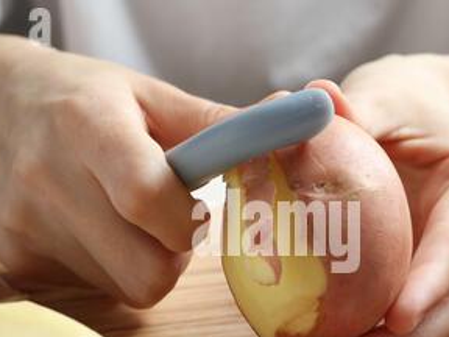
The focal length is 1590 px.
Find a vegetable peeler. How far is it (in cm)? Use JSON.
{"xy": [251, 136], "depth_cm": 54.4}
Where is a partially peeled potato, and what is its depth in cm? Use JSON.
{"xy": [320, 276], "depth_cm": 55.1}
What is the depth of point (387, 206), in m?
0.556
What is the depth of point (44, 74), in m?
0.647
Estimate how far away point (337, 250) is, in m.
0.549
